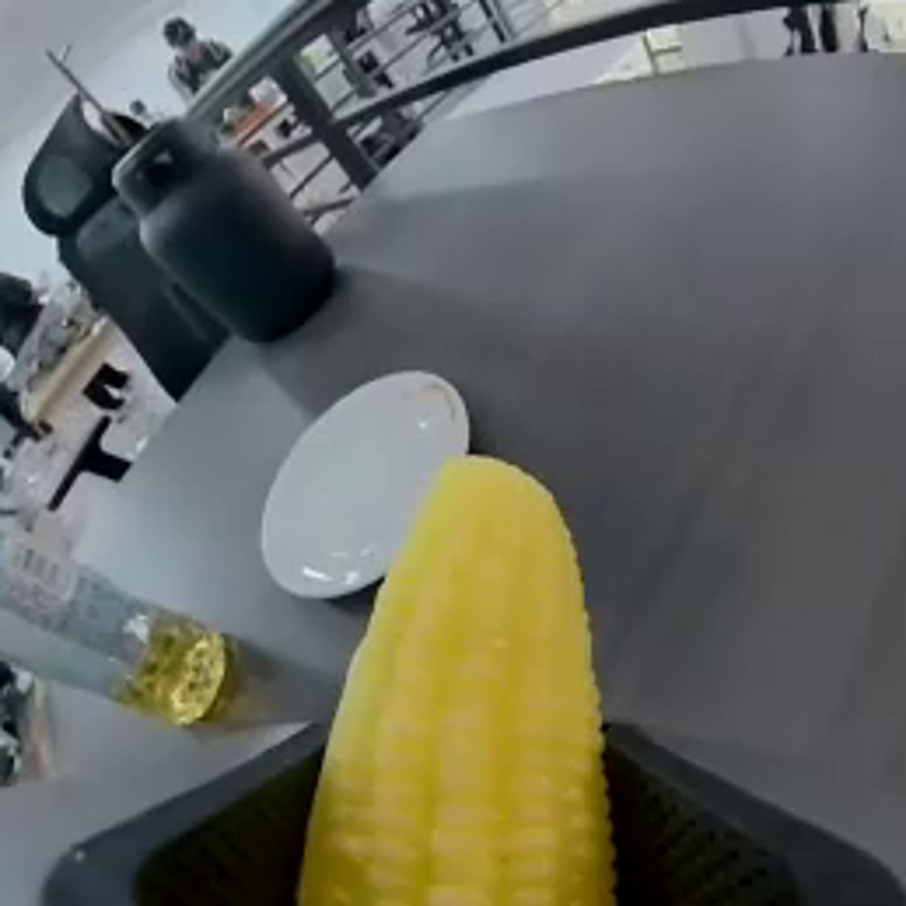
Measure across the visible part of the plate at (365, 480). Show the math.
Physical size: about 13.6 cm
Edges: (286, 588), (428, 376)
Size in pixels = sqrt((428 - 286)^2 + (588 - 376)^2) = 255 px
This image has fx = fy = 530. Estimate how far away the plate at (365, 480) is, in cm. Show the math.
Depth = focal length * physical size / size in pixels = 530 * 13.6 / 255 = 28.3 cm
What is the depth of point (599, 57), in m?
2.489
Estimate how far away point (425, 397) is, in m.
0.284
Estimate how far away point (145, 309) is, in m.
0.941
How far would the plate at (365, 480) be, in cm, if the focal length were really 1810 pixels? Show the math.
Depth = focal length * physical size / size in pixels = 1810 * 13.6 / 255 = 96.5 cm
